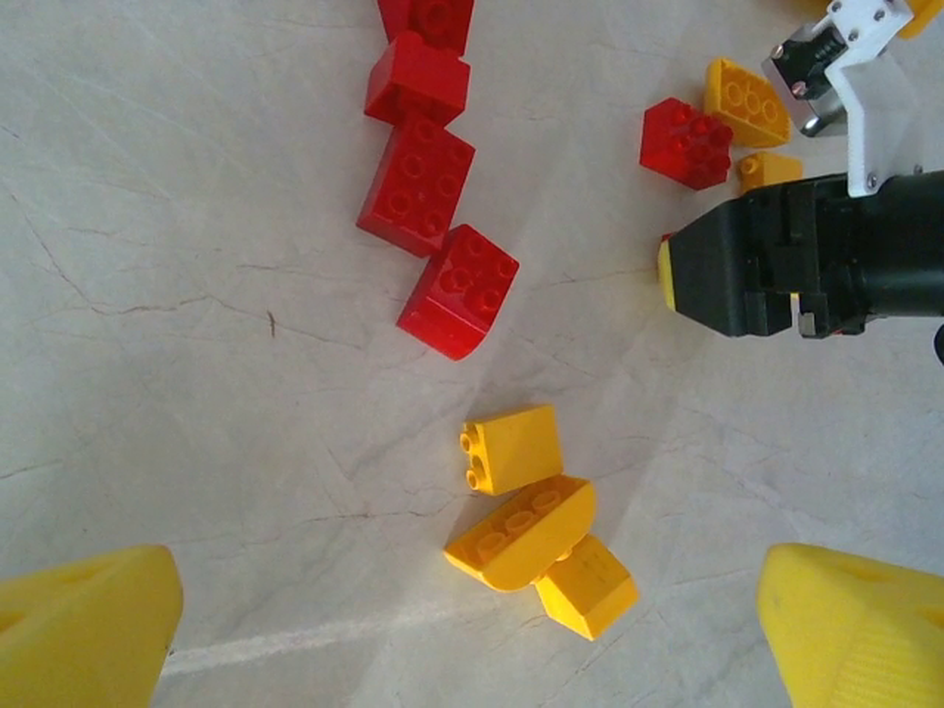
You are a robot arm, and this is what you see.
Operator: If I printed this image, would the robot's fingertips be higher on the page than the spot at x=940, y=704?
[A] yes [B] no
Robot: A
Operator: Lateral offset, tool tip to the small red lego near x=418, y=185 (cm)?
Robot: 1.8 centimeters to the left
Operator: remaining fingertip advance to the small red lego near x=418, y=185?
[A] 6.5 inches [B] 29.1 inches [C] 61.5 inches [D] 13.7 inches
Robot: A
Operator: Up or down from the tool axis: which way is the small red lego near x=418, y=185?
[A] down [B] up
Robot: B
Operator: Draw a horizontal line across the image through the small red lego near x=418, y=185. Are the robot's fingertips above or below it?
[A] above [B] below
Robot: B
